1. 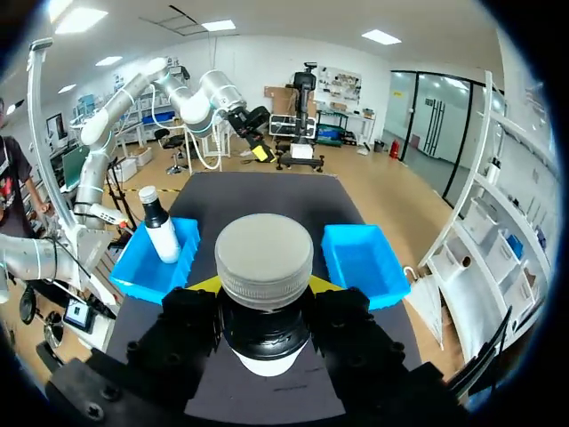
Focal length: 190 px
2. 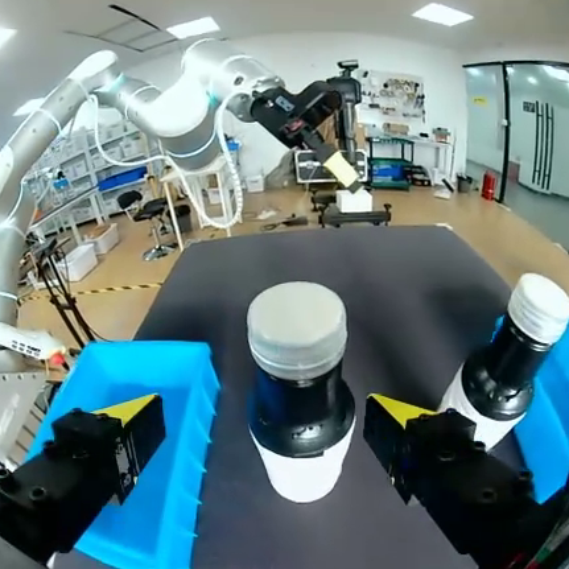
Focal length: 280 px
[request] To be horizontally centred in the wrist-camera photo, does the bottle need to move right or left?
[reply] Left
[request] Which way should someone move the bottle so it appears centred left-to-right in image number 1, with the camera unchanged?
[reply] Right
